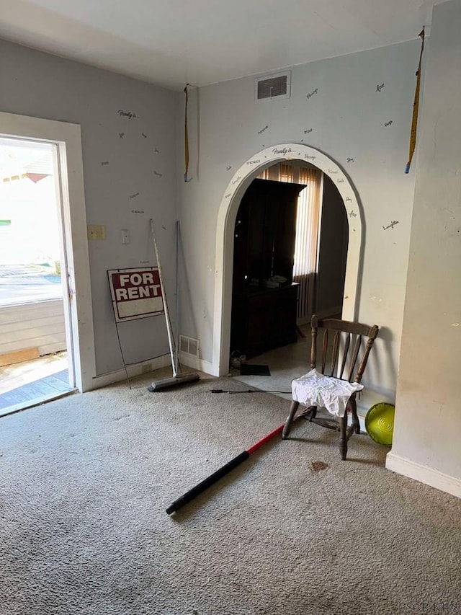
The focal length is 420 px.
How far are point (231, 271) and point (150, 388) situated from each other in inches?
49.2

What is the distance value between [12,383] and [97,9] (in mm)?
3022

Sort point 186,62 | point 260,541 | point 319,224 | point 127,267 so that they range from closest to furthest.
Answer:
1. point 260,541
2. point 186,62
3. point 127,267
4. point 319,224

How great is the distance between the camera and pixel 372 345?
292 centimetres

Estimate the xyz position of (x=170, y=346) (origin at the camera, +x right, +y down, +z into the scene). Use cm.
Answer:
(-54, 35, 381)

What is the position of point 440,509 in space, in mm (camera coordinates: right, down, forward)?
(1091, 1048, 2201)

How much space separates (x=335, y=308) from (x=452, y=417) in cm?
431

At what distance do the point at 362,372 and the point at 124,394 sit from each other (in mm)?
1915

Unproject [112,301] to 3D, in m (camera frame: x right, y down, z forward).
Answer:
(-1.02, -0.06, 3.64)

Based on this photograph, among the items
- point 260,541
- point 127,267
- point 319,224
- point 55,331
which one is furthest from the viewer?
point 319,224

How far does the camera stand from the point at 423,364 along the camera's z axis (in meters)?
2.32

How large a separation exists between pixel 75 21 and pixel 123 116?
41.2 inches

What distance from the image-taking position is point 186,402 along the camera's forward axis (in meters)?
3.38

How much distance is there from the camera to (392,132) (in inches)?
106

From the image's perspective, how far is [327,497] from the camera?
2.29 meters

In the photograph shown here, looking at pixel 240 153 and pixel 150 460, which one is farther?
pixel 240 153

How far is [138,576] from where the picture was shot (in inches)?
69.4

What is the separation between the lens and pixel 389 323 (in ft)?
9.38

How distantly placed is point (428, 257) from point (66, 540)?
7.40ft

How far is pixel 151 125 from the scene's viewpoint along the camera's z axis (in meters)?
3.69

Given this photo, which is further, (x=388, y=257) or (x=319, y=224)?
(x=319, y=224)

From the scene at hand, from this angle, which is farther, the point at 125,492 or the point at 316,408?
the point at 316,408

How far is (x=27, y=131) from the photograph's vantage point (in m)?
2.89
